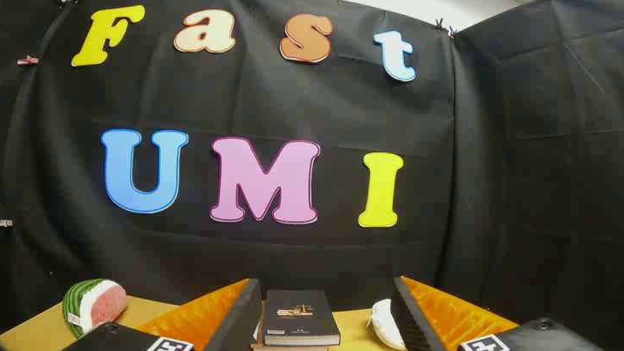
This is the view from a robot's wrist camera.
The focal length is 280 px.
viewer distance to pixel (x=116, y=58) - 32 inches
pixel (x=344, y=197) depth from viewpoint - 39 inches
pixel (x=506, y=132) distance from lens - 35 inches
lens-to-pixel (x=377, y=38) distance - 41 inches
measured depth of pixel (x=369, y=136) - 40 inches
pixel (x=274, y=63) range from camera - 37 inches
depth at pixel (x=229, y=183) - 35 inches
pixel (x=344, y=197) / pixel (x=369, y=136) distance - 11 inches
